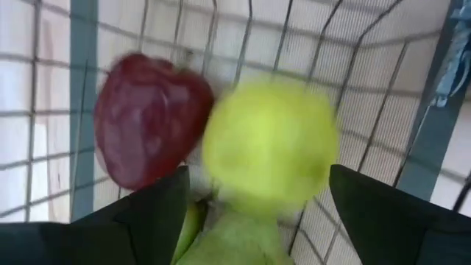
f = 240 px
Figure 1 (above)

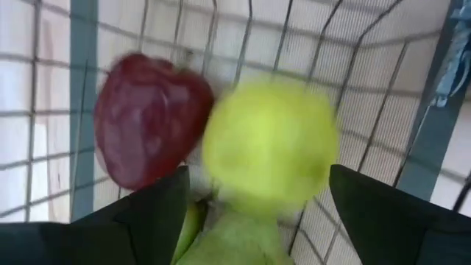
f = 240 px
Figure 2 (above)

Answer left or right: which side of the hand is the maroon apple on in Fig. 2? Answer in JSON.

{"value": "left"}

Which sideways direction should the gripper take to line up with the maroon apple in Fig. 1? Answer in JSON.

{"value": "left"}

